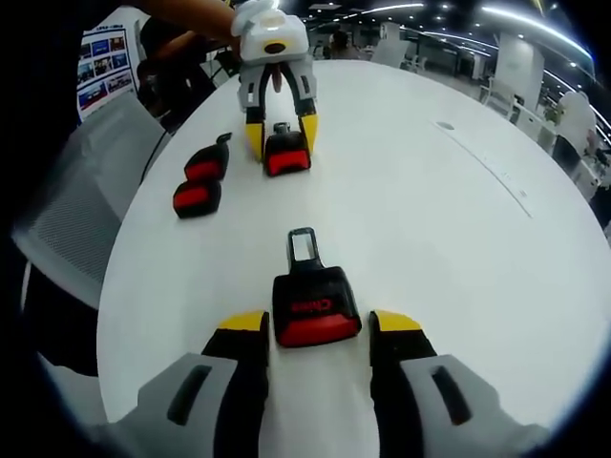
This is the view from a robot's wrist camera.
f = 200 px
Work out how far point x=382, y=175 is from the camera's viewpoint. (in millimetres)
219 mm

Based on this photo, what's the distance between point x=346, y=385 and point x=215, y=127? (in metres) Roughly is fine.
0.50 m

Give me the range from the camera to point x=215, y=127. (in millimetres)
388 mm

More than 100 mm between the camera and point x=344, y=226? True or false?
True

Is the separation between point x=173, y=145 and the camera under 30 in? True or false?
True

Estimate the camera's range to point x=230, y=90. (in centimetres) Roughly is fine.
69 cm

